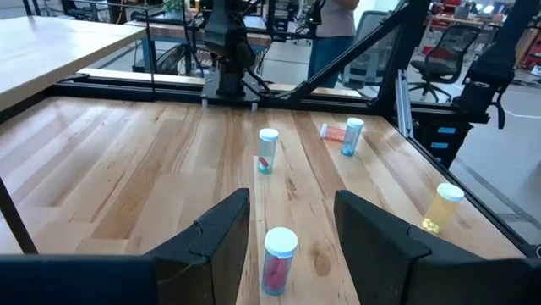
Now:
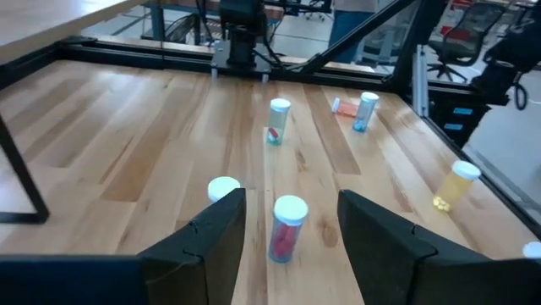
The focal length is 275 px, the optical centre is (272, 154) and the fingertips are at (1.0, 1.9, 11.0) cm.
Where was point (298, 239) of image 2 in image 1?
[290, 270]
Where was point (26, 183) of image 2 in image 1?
[14, 226]
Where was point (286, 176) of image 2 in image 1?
[277, 205]
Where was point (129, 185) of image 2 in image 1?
[121, 221]
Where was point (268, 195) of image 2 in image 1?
[260, 225]
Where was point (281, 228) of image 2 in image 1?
[273, 261]
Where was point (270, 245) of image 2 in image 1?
[262, 278]
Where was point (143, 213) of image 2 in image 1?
[134, 250]
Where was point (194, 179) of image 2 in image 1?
[186, 212]
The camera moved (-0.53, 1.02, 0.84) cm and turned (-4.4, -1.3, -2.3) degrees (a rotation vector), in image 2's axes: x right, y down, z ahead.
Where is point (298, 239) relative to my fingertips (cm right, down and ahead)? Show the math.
Same point in image 1: (290, 270)
Lens distortion: small
Without the rotation = (290, 270) rotated by (4.4, 1.3, 2.3) degrees = (292, 247)
Shift in y = 247 - 239 = 8 px, too small to triangulate
Estimated depth: about 26.9 cm
Right of the camera = (x - centre x) * depth / focal length = (298 - 272) * 26.9 / 275 = 2.5 cm
Down from the camera = (y - centre y) * depth / focal length = (239 - 154) * 26.9 / 275 = 8.3 cm
Offset = (right, down, depth) - fingertips = (2.5, 8.3, 26.9) - (1.0, 1.9, 11.0) = (1.5, 6.4, 15.9) cm
Would the fingertips close on that exact spot? no
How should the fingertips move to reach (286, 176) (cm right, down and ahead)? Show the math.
Same point in image 1: (277, 205)
Lens distortion: small
Without the rotation = (277, 205) rotated by (4.4, 1.3, 2.3) degrees = (282, 184)
Shift in y = 184 - 176 = 8 px, too small to triangulate
Estimated depth: about 34.2 cm
Right of the camera = (x - centre x) * depth / focal length = (286 - 272) * 34.2 / 275 = 1.7 cm
Down from the camera = (y - centre y) * depth / focal length = (176 - 154) * 34.2 / 275 = 2.7 cm
Offset = (right, down, depth) - fingertips = (1.7, 2.7, 34.2) - (1.0, 1.9, 11.0) = (0.7, 0.8, 23.2) cm
Would the fingertips close on that exact spot? no
